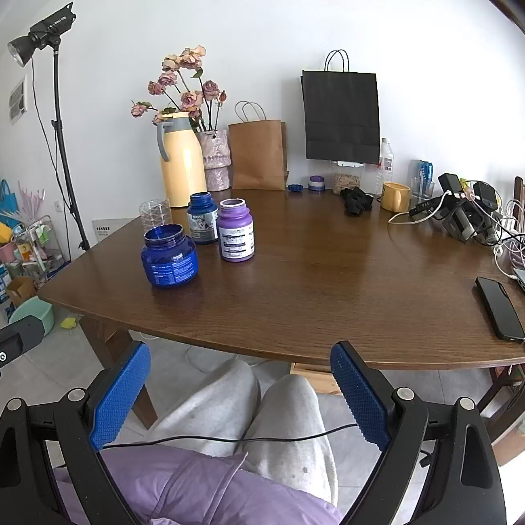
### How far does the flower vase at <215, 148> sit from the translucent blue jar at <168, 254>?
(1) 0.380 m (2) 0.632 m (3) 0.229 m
(2)

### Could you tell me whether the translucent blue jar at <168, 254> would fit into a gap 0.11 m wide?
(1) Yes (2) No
(1)

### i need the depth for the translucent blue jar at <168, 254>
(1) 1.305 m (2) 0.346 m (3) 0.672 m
(2)

